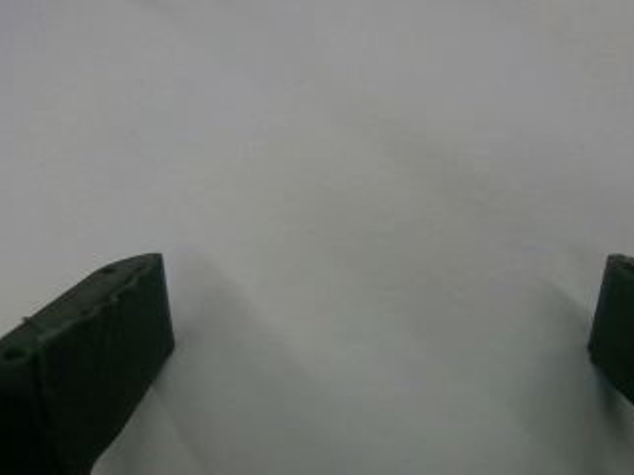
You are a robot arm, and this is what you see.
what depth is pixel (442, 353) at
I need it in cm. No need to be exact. Around 9cm.
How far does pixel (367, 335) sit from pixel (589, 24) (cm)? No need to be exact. Estimated: 13cm.
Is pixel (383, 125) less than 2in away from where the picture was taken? Nope
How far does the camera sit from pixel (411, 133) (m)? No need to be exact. I'd say 0.12m.
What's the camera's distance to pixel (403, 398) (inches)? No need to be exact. Depth: 4in.
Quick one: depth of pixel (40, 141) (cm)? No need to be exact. Its depth is about 13cm.
